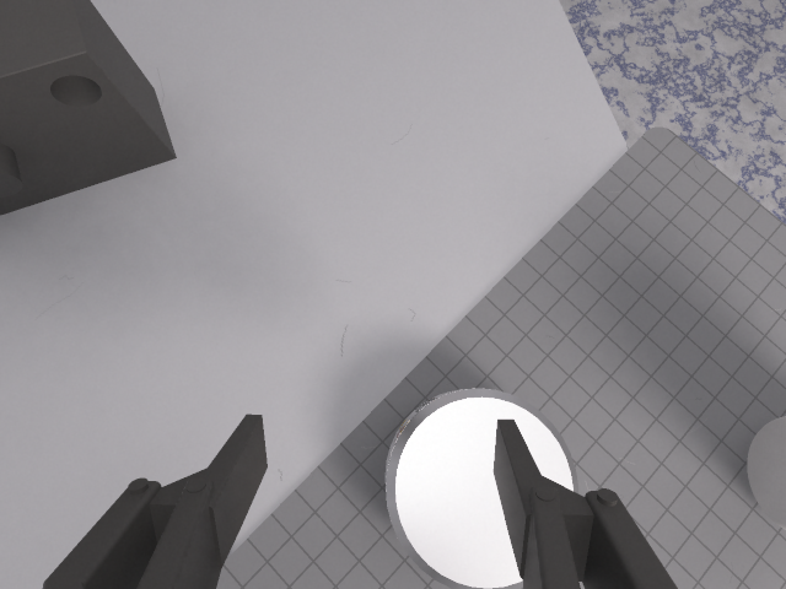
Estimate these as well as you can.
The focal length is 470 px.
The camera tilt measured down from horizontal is 77 deg.
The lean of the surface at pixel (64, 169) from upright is 0 deg.
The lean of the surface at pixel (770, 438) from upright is 3 deg.
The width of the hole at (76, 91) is 19 mm.
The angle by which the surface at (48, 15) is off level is 0 deg.
